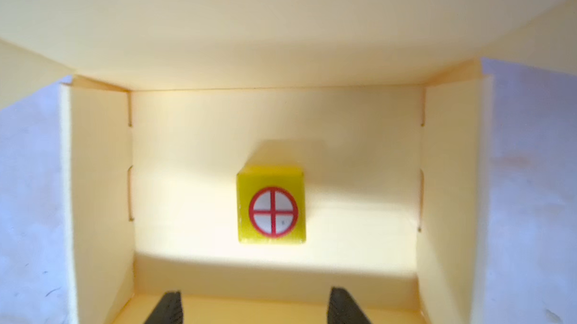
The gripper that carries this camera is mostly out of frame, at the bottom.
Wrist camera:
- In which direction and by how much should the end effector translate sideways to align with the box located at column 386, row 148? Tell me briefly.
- Estimate: 0.065 m right.
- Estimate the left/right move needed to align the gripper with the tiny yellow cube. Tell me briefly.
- Something like 0.009 m right.
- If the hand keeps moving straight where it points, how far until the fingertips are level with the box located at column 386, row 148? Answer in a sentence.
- I'd say 0.069 m.
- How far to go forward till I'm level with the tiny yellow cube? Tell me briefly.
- About 0.050 m.
